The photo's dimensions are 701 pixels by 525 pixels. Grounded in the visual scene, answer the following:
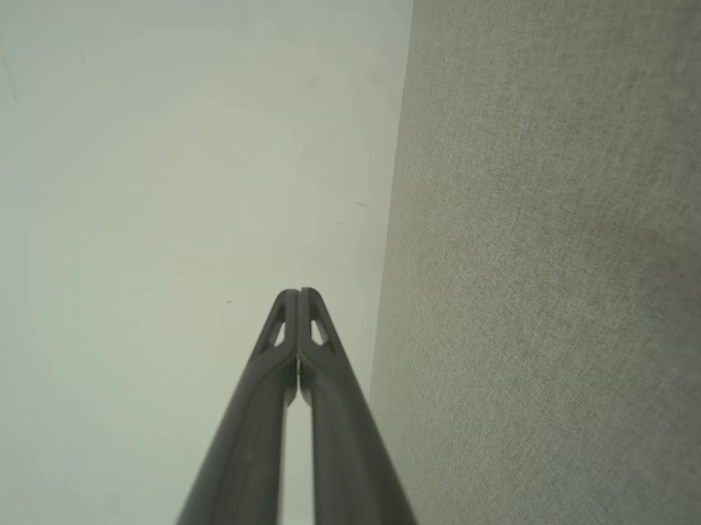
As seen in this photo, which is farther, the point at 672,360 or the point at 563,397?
the point at 563,397

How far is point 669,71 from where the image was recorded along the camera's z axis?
13.0cm

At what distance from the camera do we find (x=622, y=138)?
0.154m

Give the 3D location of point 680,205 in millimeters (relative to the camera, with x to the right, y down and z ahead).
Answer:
(110, -19, 127)

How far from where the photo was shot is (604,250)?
16.2 centimetres

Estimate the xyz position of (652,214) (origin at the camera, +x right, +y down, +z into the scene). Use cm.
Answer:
(11.1, -1.8, 14.2)

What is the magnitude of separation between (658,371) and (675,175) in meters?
0.069

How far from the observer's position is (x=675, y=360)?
128 millimetres

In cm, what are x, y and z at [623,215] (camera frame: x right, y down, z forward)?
(10.9, -1.9, 15.4)

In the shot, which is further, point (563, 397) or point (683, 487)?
point (563, 397)

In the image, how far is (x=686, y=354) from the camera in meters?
0.125

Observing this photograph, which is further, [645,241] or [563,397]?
[563,397]

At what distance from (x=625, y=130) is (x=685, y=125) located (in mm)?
28

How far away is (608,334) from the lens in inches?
6.33

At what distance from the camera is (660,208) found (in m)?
0.135

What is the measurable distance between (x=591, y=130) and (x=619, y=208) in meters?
0.038

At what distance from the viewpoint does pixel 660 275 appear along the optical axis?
0.134 metres

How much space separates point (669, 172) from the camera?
13.1 centimetres

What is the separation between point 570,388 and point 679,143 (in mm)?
112

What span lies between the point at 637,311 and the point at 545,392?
6.5 cm

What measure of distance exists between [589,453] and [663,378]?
0.052 m
